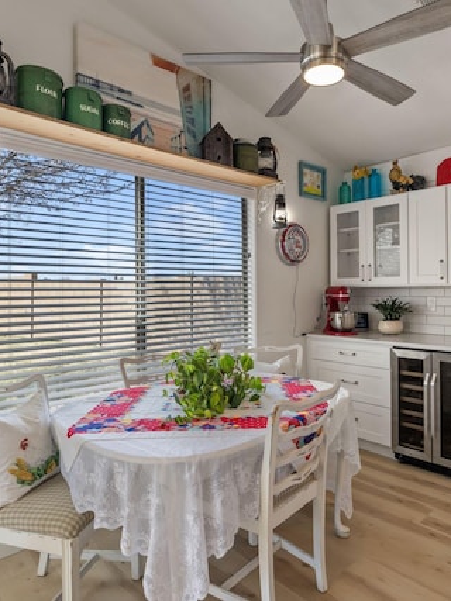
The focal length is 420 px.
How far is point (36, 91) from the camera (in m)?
1.999
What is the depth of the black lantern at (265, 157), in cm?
299.9
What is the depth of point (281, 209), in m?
2.740
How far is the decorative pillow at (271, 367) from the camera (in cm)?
270.0
